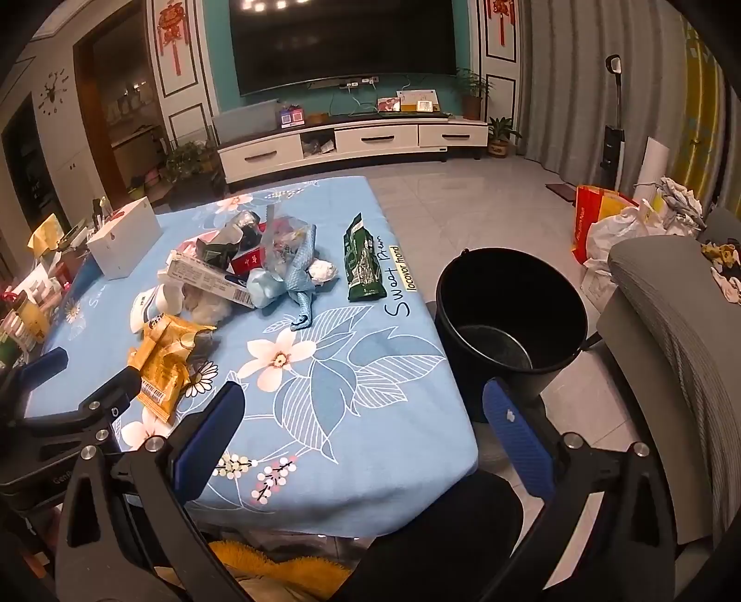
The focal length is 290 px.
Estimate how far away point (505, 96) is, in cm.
184.1
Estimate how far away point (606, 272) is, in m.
0.743
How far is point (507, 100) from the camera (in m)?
1.873
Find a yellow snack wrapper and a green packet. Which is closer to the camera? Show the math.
Yellow snack wrapper: at (160, 358), depth ≈ 25.6 cm
Green packet: at (361, 264), depth ≈ 38.0 cm
Comparison: 25.6 < 38.0
Answer: yellow snack wrapper
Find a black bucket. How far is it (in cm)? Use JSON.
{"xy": [510, 318], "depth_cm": 43.9}
